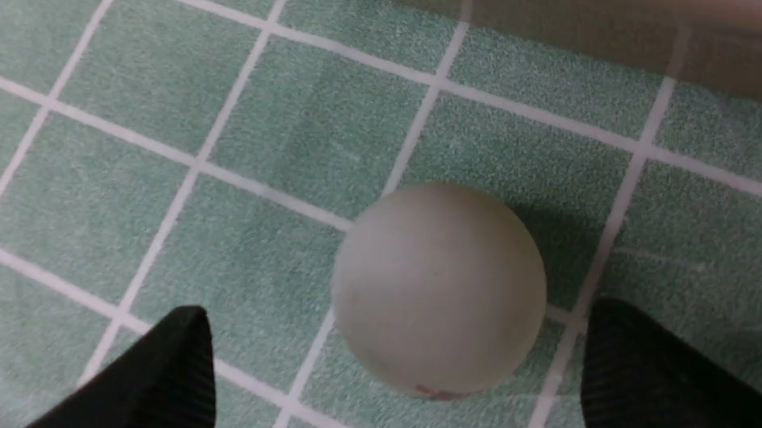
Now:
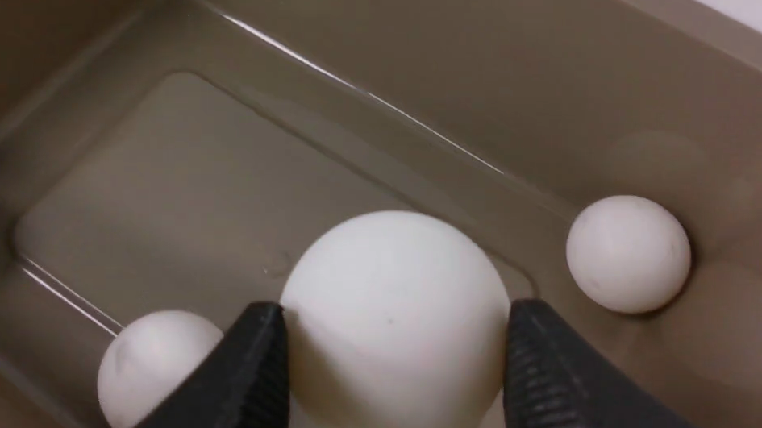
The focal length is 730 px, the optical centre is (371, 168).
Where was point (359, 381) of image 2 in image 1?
moved
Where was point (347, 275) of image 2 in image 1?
moved
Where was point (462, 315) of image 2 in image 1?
moved
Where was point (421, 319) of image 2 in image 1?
moved
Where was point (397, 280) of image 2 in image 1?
moved
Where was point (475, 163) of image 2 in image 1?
out of view
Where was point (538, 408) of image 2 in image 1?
on the gripper
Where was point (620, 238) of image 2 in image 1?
out of view
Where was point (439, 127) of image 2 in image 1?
out of view
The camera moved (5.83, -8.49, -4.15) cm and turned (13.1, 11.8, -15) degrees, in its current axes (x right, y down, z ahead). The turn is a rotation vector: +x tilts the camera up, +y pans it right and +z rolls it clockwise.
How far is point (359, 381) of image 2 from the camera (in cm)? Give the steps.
In image 1: it moved, so can't triangulate
Estimated depth: about 10.3 cm
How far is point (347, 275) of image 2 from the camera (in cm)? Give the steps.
In image 1: it moved, so can't triangulate
Estimated depth: about 10.8 cm
